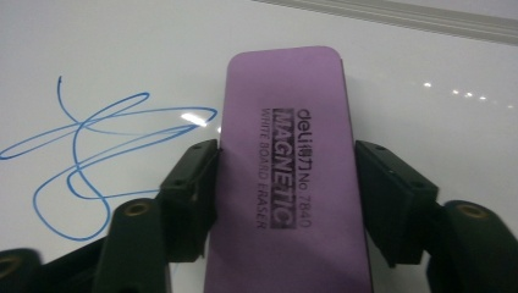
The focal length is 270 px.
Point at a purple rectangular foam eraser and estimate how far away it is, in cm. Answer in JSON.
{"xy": [288, 247], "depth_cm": 7.6}
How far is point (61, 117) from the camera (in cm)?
15.8
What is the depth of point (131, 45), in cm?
17.6
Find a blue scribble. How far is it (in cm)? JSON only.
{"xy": [139, 141], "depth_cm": 14.3}
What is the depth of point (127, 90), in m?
0.159
